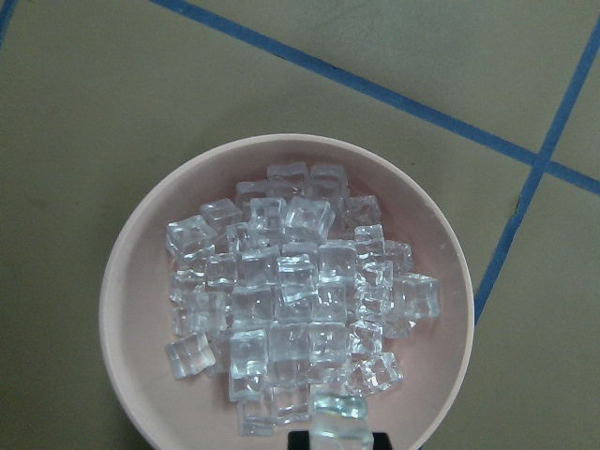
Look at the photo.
Input: If the camera had to face away from the ice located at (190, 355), which way would it rotate, left or right?
Output: right
Input: To centre the ice by extending the frame, which side should I extend, right or left?
Output: left
